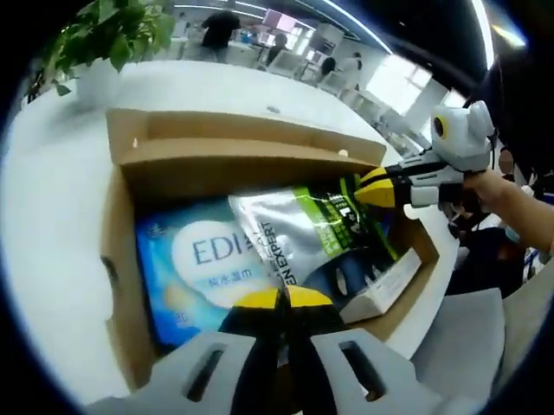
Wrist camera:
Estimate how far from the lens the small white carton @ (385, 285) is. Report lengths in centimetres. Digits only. 13.4
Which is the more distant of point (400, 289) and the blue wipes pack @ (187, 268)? point (400, 289)
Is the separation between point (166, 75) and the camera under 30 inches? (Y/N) Y.
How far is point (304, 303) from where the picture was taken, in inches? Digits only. 3.2
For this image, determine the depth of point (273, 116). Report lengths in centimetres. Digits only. 41.1
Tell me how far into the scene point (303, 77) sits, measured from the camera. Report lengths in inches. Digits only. 121.1
